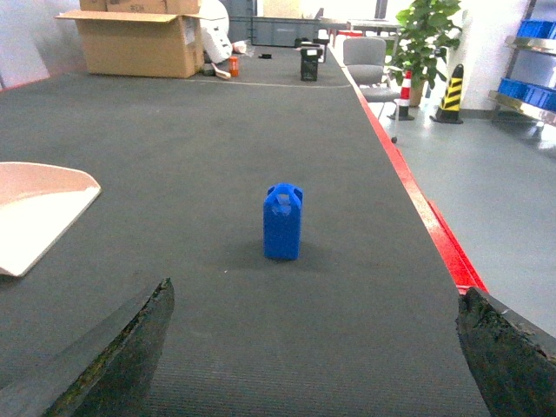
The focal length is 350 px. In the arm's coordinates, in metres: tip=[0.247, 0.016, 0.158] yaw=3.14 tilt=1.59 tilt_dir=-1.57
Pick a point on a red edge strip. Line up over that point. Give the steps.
Red edge strip: pixel (466, 277)
Where the gripper would land: below the image
Offset right in the image ≈ 0.210 m
Offset up in the image ≈ 0.266 m
Image right, in the arm's axes = (cos(yaw), sin(yaw)) = (cos(3.14), sin(3.14)) = (-1.000, 0.002)
Image up, in the arm's axes = (-sin(yaw), cos(yaw)) = (-0.002, -1.000)
Move = offset right * image right + offset up * image up = 0.210 * (-1.000, 0.002) + 0.266 * (-0.002, -1.000) = (-0.211, -0.266) m
Target = tip + move = (0.247, 0.016) + (-0.211, -0.266) = (0.036, -0.250) m
Length of the move = sqrt((-0.211)^2 + (-0.266)^2) = 0.340 m
Lined up already (within 0.02 m)? 0.340 >= 0.02, so no
